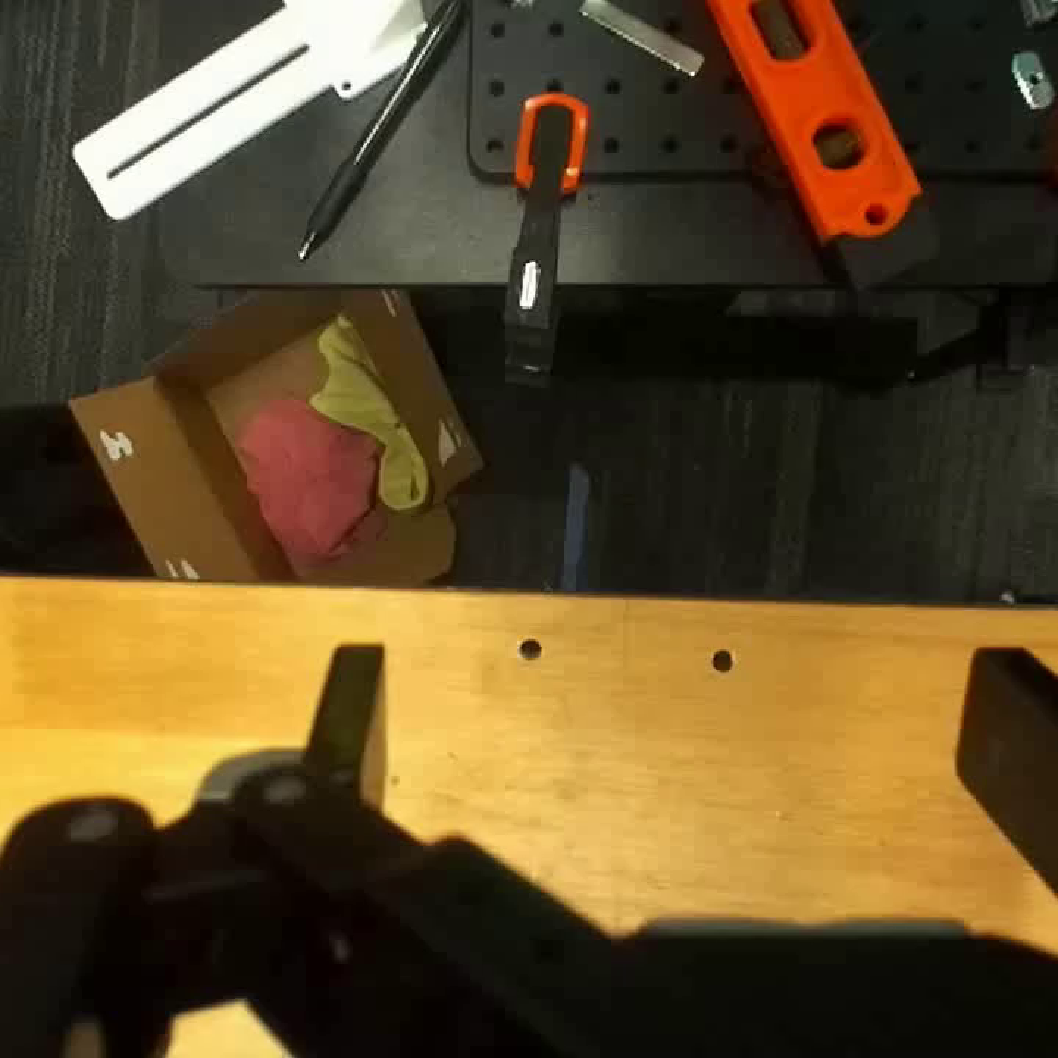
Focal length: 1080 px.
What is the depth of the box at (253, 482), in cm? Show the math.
Real size ~ 42.1 cm
Endpoints: (139, 540), (444, 388)
Apparent size = sqrt((444 - 139)**2 + (540 - 388)**2) = 341 px
Distance from the camera = focal length * real size / apparent size = 1080 * 42.1 / 341 = 133.3 cm
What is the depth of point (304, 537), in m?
1.461
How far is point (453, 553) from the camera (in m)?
1.422
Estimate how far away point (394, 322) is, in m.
1.274
